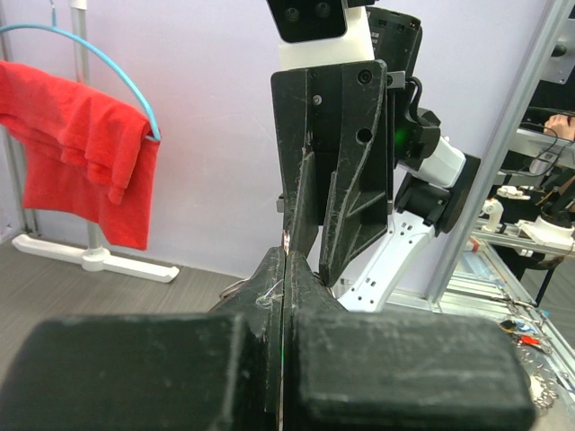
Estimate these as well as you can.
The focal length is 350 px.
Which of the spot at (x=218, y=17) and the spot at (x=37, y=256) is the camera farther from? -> the spot at (x=37, y=256)
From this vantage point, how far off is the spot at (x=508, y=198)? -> 1217 millimeters
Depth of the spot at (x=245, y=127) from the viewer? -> 728 millimeters
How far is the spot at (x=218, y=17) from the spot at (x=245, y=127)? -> 205 millimeters
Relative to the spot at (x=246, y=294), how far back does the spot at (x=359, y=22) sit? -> 107 millimeters
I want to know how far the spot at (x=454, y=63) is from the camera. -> 644 millimeters
